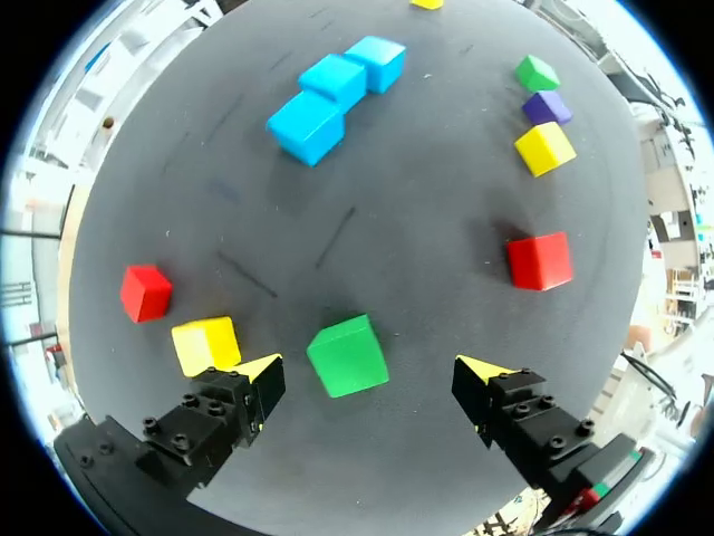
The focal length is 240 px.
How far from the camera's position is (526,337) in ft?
0.437

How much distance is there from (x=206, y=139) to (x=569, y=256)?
0.294m

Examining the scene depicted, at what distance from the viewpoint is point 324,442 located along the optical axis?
12.8 centimetres

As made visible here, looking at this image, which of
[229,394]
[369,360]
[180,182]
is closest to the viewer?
[229,394]

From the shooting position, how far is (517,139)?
0.133 metres

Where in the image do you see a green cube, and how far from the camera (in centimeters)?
[347,355], 9.4 centimeters

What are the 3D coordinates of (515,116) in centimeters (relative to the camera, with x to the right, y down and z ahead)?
(12.2, -12.9, 13.3)

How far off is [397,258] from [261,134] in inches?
4.85

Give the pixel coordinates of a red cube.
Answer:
[146,293]

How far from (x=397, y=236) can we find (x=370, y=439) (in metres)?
0.133

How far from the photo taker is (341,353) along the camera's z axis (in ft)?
0.309

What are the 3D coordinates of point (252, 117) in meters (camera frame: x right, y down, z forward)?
(-0.083, -0.111, 0.127)

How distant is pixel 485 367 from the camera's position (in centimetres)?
7.9

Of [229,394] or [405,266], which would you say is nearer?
[229,394]

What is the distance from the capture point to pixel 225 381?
65 mm

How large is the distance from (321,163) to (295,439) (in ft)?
0.598

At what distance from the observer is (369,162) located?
130 mm

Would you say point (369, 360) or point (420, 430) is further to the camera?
point (420, 430)

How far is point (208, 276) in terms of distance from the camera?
0.127 m

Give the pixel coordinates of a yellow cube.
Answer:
(206,343)
